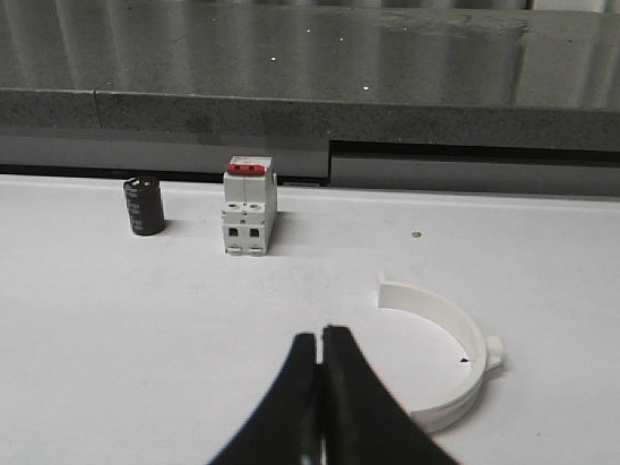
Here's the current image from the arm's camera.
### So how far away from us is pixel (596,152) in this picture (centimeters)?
Approximately 55.9cm.

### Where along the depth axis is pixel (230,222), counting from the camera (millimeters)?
Looks like 459mm.

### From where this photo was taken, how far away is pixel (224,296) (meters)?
Looks like 0.425m.

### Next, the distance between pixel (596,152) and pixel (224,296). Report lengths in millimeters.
It's about 400mm.

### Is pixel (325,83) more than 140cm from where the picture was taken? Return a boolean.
false

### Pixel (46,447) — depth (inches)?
12.1in.

